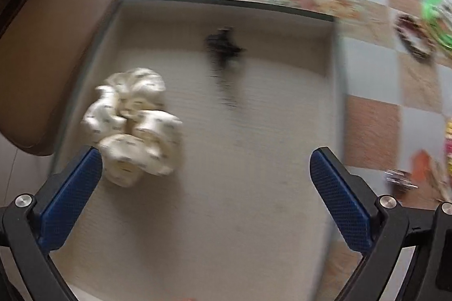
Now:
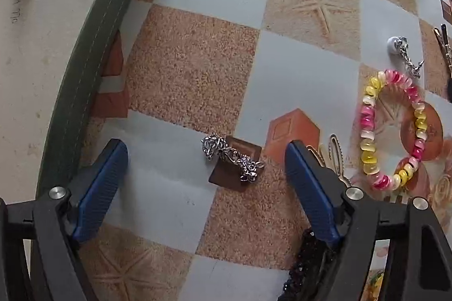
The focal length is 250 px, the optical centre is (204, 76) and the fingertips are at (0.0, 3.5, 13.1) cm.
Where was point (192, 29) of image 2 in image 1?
[368, 109]
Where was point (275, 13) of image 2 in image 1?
[405, 94]
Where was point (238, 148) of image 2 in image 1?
[400, 175]
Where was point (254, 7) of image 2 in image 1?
[394, 91]
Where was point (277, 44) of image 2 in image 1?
[409, 113]
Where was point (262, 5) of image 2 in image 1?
[398, 89]
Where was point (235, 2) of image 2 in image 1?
[385, 88]
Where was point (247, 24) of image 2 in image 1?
[393, 102]
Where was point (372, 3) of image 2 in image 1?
[444, 73]
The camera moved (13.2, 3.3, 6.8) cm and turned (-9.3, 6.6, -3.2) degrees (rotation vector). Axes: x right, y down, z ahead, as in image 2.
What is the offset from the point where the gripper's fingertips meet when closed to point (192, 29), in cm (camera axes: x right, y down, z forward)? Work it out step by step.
Match in image 1: (368, 109)
Lens distortion: too large to triangulate
Estimated depth ≈ 14.0 cm
Right of the camera = (x - centre x) · depth / focal length = (192 - 204) · 14.0 / 250 = -0.7 cm
Down from the camera = (y - centre y) · depth / focal length = (29 - 76) · 14.0 / 250 = -2.6 cm
Offset = (right, down, depth) - fingertips = (-0.7, -2.6, 14.0) - (0.0, 3.5, 13.1) = (-0.7, -6.1, 0.9) cm
Would the fingertips close on that exact spot? no
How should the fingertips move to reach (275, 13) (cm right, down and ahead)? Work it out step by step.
Match in image 1: (405, 94)
Lens distortion: too large to triangulate
Estimated depth ≈ 14.3 cm
Right of the camera ≈ 4.3 cm
Down from the camera ≈ -3.8 cm
Offset = (right, down, depth) - fingertips = (4.3, -3.8, 14.3) - (0.0, 3.5, 13.1) = (4.3, -7.3, 1.2) cm
Would the fingertips close on that exact spot? no
